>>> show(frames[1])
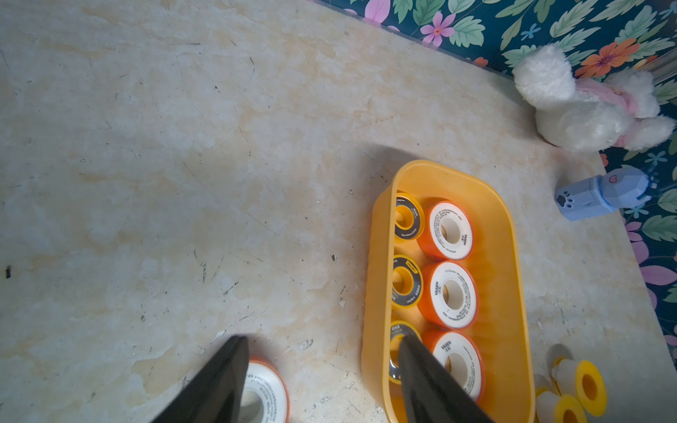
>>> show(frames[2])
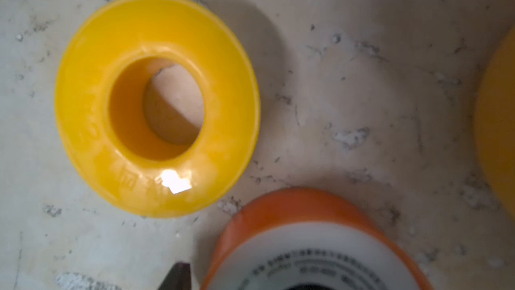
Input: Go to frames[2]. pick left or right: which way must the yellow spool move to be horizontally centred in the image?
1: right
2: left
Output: 1
